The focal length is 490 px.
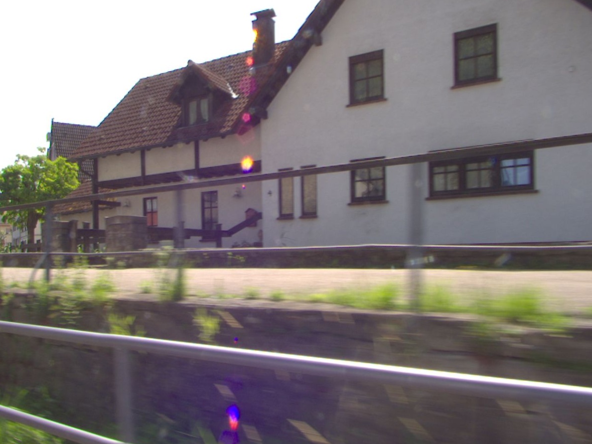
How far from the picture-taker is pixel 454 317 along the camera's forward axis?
302 centimetres

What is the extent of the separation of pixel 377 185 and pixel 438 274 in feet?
23.6

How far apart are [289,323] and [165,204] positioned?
15646 mm

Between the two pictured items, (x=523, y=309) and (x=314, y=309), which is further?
(x=314, y=309)

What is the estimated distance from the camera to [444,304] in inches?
125

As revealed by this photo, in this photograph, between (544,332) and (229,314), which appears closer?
(544,332)

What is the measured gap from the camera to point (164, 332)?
12.7 ft

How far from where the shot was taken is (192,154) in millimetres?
16382

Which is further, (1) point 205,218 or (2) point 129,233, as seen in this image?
(1) point 205,218

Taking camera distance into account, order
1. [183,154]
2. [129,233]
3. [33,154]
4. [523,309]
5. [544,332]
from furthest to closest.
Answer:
[33,154] > [183,154] > [129,233] > [523,309] > [544,332]

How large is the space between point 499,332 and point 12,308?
4751 millimetres

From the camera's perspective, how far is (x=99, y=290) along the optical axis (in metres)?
4.52

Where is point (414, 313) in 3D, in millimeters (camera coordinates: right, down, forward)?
(686, 519, 2948)

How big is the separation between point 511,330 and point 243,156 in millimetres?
13255

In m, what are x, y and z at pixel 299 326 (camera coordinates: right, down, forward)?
(0.02, 0.69, 3.33)

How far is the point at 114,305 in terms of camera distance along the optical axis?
4161 millimetres

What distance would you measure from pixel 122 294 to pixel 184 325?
1.24m

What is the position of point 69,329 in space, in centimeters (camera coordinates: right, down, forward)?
(-215, 98, 438)

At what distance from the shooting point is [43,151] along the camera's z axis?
25.6 meters

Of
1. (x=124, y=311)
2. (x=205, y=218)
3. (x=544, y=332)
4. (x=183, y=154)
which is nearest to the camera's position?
(x=544, y=332)

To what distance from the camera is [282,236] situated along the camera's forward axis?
12219 mm

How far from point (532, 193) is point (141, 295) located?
10.1m

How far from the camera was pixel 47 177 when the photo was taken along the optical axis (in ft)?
94.3
